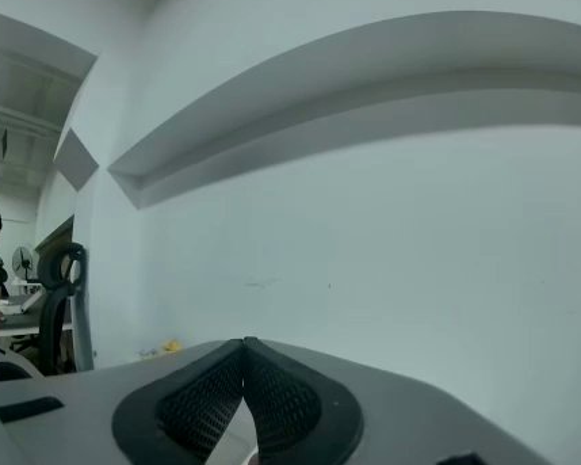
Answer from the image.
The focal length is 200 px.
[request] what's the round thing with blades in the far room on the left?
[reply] That's a fan.
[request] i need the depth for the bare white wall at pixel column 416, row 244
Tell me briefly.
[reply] I'd say 36.7 centimeters.
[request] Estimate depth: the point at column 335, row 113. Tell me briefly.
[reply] 44.8 centimeters from the camera.
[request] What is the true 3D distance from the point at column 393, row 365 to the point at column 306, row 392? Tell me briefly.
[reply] About 39.5 centimeters, straight-line.
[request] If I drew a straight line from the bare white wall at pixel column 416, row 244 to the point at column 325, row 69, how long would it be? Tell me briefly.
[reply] 38.8 centimeters
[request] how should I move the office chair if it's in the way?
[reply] Push it slowly by the backrest and check that the space around it is clear first.
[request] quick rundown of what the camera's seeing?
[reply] It's an indoor space seen at a wide angle, mostly a pale wall with a long recessed ledge near the top. A grey surface and the dark textured gripper fingers fill the bottom. On the left, an opening shows a work area with a black chair and a fan.
